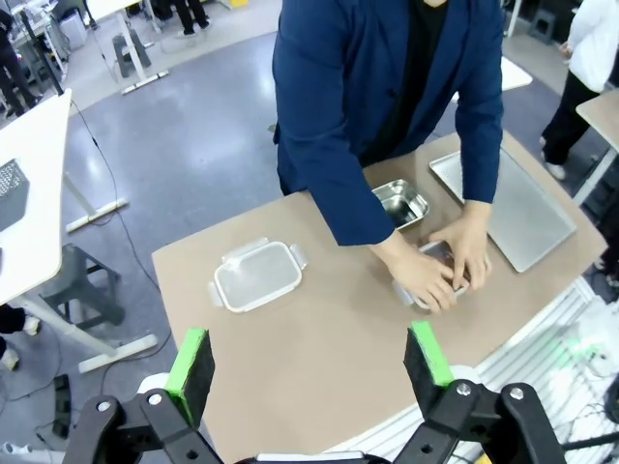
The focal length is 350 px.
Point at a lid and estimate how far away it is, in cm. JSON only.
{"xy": [256, 275], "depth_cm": 79.6}
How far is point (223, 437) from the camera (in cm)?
60.9
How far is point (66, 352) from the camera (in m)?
1.566
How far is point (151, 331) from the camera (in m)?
1.637
